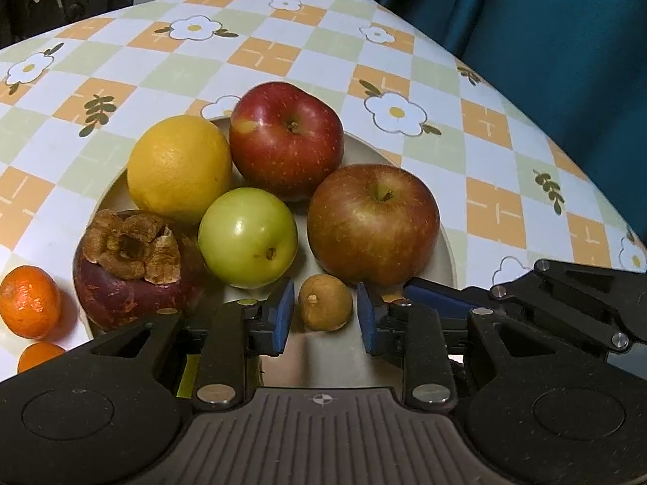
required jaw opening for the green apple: 4.5 centimeters.
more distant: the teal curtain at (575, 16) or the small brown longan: The teal curtain.
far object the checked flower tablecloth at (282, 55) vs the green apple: The checked flower tablecloth.
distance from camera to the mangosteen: 11.7 centimeters.
